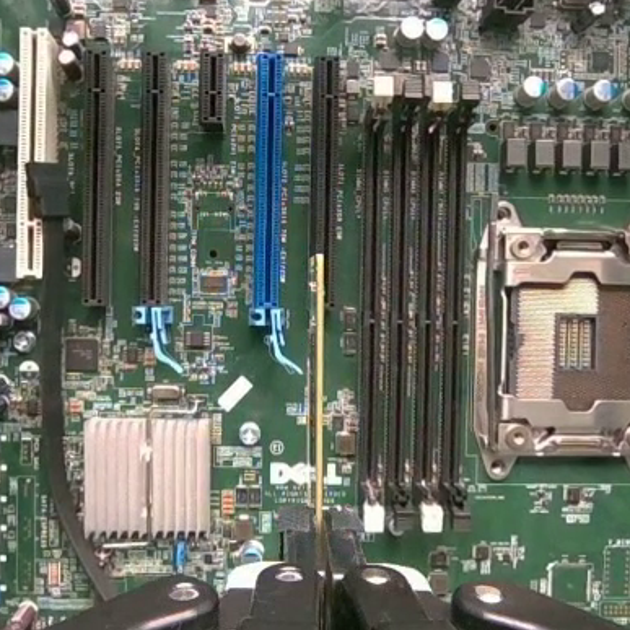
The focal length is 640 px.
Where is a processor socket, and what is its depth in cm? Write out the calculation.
Pixel: (573, 305)
Opposite edges: (575, 231), (575, 456)
Size in the image = 456 − 231 = 225 px
True size ≈ 8.3 cm
Distance from the camera = focal length × true size ÷ size in the image = 640 × 8.3 ÷ 225 = 23.6 cm
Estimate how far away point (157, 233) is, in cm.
22.4
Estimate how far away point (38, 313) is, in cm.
23.2
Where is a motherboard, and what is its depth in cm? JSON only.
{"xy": [381, 297], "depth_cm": 23.5}
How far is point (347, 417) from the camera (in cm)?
23.8
